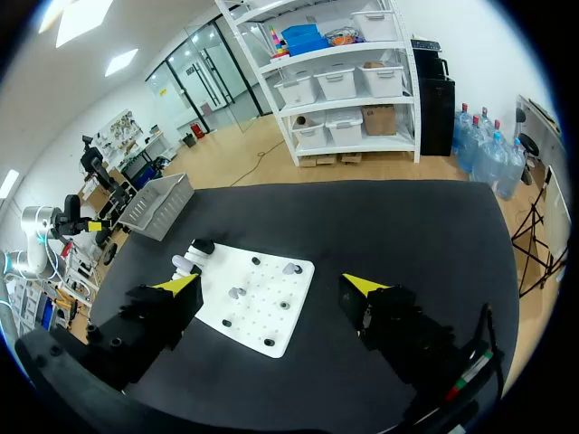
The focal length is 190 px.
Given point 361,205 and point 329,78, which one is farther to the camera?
point 329,78

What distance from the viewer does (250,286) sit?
0.983ft

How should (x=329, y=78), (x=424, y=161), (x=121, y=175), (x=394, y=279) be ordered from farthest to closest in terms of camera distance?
(x=121, y=175)
(x=424, y=161)
(x=329, y=78)
(x=394, y=279)

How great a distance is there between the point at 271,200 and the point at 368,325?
1.256 ft

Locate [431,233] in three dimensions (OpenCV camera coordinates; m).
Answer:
(0.250, 0.037, 0.234)

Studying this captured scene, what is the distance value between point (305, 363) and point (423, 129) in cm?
170.4

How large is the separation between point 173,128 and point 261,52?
3.883 metres

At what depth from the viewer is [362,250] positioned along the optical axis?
0.273 meters

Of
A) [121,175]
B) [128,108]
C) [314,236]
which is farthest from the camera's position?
[128,108]

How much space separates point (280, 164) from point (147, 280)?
1769mm

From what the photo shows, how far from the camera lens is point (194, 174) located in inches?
107.71

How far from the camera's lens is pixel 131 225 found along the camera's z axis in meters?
0.523

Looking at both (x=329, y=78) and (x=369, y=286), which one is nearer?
(x=369, y=286)

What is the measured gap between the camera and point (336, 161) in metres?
1.668

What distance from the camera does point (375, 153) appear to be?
1.544m

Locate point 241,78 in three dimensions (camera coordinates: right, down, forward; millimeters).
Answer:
(-676, -2458, 2875)

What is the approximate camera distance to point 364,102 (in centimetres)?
110.3

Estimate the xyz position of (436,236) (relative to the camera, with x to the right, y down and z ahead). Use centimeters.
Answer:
(25.5, 4.1, 22.7)

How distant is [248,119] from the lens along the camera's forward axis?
358.2cm

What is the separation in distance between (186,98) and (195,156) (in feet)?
5.405

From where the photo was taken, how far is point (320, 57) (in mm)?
1267

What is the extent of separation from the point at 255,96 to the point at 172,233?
3477 millimetres

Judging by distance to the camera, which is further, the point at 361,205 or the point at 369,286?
the point at 361,205
